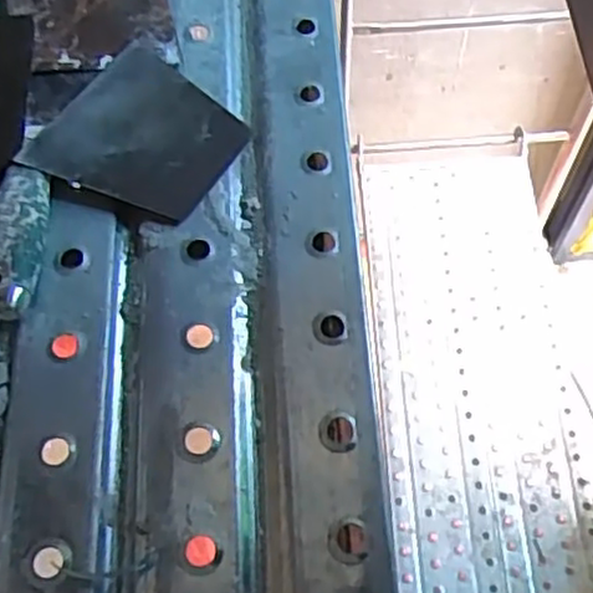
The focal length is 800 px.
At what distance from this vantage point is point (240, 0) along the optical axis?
524mm

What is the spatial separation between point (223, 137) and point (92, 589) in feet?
0.828

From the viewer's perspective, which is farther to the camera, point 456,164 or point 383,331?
point 456,164

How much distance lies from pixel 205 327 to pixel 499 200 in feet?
5.711

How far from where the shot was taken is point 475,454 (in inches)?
67.85

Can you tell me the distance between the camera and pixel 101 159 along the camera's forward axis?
17.57 inches

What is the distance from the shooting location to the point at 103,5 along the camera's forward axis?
20.03 inches

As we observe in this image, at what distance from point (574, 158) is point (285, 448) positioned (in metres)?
1.977

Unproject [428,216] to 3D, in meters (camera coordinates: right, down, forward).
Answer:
(0.334, -0.202, 2.022)

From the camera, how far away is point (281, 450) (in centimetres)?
38.1

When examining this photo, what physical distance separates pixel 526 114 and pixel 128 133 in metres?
2.256

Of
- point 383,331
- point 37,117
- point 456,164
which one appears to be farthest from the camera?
point 456,164

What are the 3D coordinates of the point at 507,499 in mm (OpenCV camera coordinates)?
(440, 422, 1674)

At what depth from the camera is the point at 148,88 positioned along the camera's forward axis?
477mm

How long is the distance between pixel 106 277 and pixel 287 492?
15.1 centimetres

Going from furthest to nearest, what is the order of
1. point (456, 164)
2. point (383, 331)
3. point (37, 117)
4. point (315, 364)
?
point (456, 164)
point (383, 331)
point (37, 117)
point (315, 364)

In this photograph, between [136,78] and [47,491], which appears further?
[136,78]

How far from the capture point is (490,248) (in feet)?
6.479

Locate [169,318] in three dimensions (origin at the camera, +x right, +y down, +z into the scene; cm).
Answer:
(-6.5, 1.1, 41.2)

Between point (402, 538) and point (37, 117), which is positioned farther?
point (402, 538)

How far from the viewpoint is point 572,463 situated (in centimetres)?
170.5

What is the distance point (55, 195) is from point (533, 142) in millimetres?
1859

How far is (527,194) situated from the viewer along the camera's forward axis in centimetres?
205.1
